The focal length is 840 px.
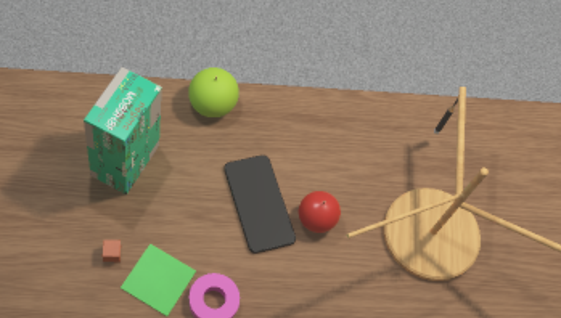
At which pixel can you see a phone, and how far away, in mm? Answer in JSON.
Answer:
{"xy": [259, 204], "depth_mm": 1245}

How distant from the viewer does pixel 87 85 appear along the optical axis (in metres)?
1.301

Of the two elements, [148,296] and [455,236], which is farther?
[455,236]

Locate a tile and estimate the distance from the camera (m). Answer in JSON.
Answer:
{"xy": [158, 280], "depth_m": 1.177}

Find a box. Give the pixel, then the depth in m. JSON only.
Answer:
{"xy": [122, 130], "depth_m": 1.082}

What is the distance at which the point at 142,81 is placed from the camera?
1.120 metres

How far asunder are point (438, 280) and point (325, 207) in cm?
19.6

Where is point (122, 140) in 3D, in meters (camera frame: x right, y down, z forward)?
(-0.204, -0.024, 1.077)

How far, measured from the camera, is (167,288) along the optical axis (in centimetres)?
117.4

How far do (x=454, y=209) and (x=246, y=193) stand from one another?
298mm

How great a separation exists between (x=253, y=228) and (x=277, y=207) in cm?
5.0

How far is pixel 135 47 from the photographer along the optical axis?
7.518 ft

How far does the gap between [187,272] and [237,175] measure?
168 mm

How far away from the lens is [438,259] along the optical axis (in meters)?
1.243

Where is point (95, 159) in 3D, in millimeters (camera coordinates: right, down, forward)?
(-261, 1, 1174)

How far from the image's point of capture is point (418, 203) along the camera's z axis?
4.197ft

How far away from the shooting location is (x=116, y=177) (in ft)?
3.908

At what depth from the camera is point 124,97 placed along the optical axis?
3.625 feet
